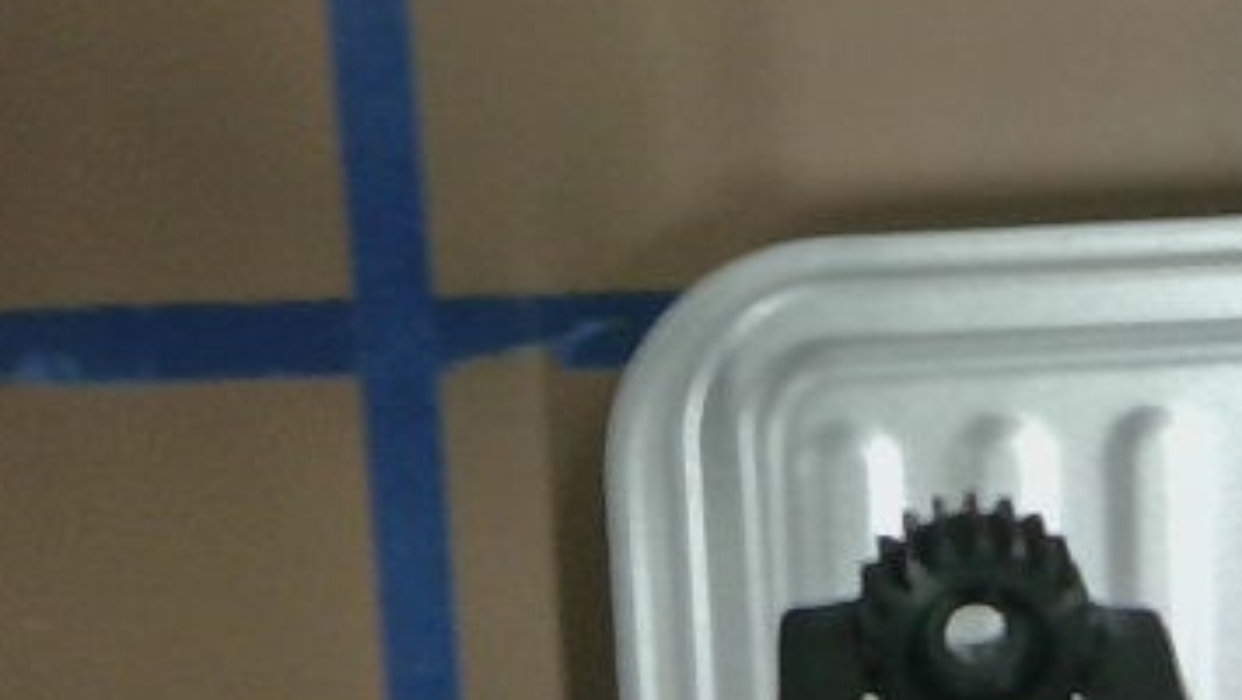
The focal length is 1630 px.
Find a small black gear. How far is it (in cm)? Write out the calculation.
Pixel: (977, 631)
Edge pixels: (866, 668), (1082, 587)
Span in pixels = √((1082 − 866)² + (668 − 587)²) = 231 px
Actual span ≈ 2.1 cm
Depth = focal length × actual span ÷ span in pixels = 1630 × 2.1 ÷ 231 = 14.8 cm
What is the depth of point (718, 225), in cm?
20.4
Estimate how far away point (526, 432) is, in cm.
20.6
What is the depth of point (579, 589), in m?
0.21
